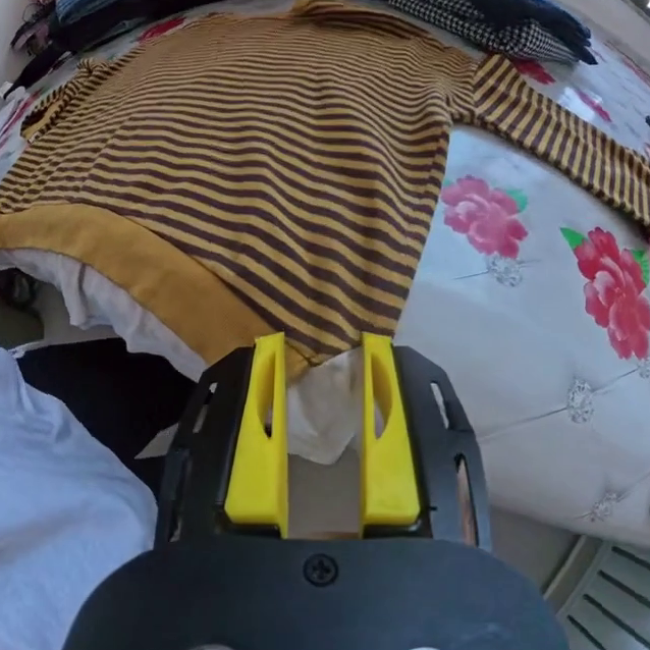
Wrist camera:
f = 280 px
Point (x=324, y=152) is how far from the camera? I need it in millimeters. 238 millimeters
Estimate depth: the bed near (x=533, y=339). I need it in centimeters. 19.5 centimeters
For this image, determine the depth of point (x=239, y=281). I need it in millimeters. 196 millimeters
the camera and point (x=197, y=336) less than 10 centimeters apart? no
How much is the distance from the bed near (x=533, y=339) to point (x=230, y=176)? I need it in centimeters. 29.0 centimeters
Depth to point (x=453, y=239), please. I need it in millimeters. 222 millimeters
